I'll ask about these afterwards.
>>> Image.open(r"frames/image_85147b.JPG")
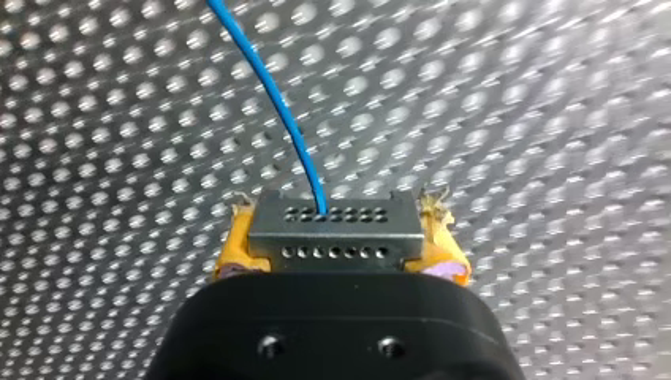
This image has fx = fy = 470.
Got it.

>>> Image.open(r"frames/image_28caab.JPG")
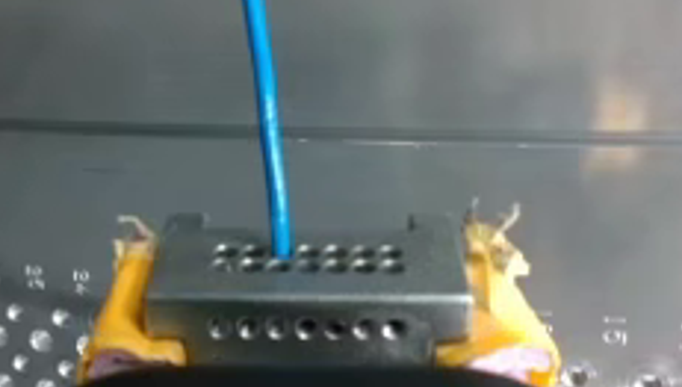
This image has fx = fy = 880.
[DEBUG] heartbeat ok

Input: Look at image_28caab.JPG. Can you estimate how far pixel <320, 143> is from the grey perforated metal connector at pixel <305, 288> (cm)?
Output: 15.7 cm
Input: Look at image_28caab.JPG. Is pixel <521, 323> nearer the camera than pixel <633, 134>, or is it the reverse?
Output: Pixel <521, 323>
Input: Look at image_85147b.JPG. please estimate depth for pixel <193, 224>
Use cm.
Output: 31.4 cm
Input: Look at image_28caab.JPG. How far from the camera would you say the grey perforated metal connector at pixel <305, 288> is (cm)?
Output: 11.6 cm
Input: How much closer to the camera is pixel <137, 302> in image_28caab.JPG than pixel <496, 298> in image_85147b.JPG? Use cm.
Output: 17.9 cm
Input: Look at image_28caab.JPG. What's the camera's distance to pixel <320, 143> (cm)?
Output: 27.0 cm
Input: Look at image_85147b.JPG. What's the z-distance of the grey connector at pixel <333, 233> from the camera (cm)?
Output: 11.8 cm
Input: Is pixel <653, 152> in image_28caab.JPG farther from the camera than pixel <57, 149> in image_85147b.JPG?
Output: Nope
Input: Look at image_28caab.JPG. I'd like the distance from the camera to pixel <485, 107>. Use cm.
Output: 25.2 cm
